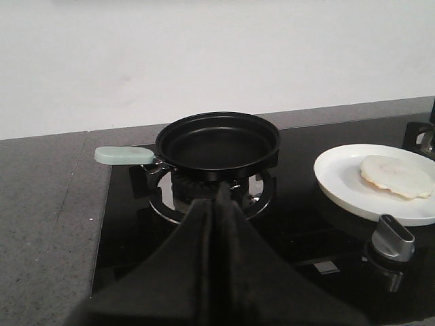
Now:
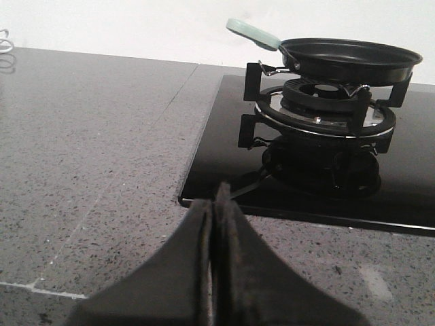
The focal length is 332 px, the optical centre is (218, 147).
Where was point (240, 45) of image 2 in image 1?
[127, 106]
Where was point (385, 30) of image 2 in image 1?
[258, 71]
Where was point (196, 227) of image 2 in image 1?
on the gripper
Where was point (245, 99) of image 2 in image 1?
[136, 198]
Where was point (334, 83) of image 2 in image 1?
[212, 181]
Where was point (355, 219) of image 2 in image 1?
out of view
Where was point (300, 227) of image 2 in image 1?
out of view
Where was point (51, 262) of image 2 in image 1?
out of view
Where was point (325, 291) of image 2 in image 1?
out of view
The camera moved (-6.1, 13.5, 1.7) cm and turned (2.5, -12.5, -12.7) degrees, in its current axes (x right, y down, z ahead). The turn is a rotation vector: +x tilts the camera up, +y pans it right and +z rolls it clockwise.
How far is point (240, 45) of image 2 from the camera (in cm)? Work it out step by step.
In image 1: (127, 106)
Lens distortion: small
With the camera's turn undone = (127, 106) rotated by (-2.5, 12.5, 12.7) degrees = (210, 111)
Shift in y = 111 - 45 = 66 px
Pixels from centre = 111 - 147 = -36 px
Depth = (focal length * move down - pixels from centre * move ahead) / shift = (332 * 13.5 - (-36) * 1.7) / 66 = (4482 - (-61.2)) / 66 = 4543.2 / 66 = 68.8 cm
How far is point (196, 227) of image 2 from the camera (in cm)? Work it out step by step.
In image 1: it moves with the camera, so can't triangulate
Depth ≈ 9.6 cm
